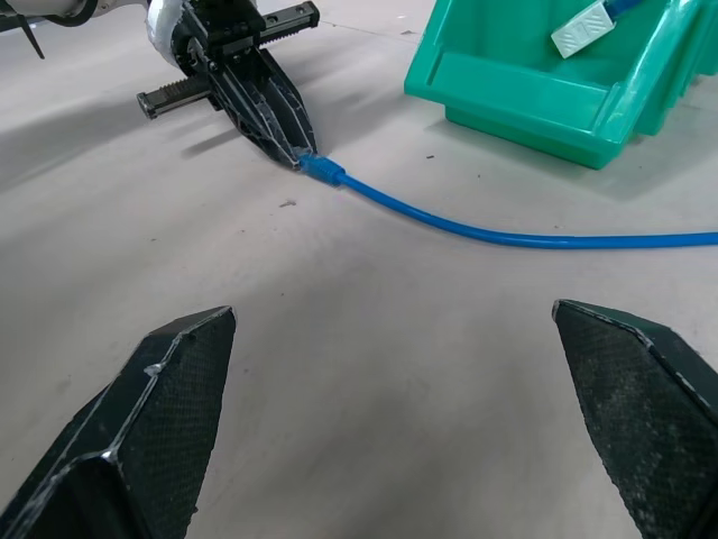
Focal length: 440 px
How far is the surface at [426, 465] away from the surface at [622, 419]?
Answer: 5.6 cm
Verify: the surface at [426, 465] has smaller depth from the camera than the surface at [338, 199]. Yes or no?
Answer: yes
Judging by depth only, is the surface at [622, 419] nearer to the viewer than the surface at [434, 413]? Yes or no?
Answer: yes
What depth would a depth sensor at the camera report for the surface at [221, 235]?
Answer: 20.1 cm
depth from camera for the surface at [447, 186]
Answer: 20.5 cm
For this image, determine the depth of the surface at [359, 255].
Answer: 18.1 cm
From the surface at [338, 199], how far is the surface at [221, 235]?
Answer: 5.6 cm
